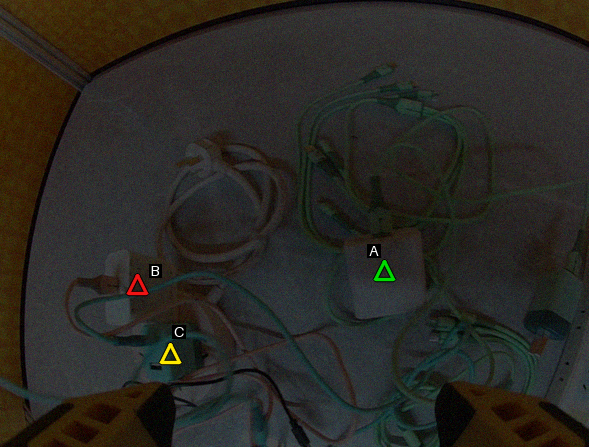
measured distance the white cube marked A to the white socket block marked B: 0.17 meters
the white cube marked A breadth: 0.05 meters
